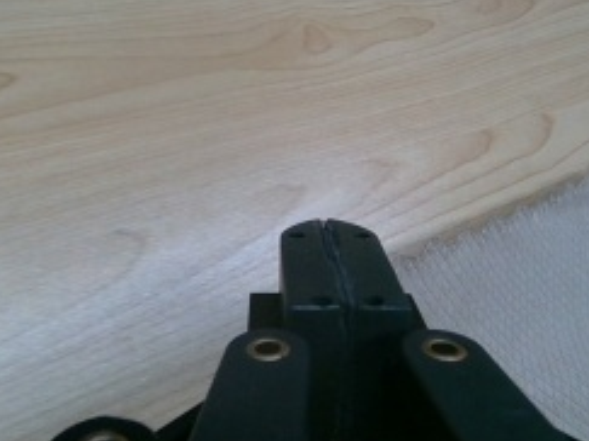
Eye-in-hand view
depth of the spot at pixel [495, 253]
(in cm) 17.2 cm
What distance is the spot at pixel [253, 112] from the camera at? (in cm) 17.3 cm
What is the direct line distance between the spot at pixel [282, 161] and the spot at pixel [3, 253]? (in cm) 8.3 cm
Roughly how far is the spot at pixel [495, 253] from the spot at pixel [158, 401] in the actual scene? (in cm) 11.4 cm
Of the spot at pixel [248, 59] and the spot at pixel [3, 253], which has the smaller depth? the spot at pixel [3, 253]
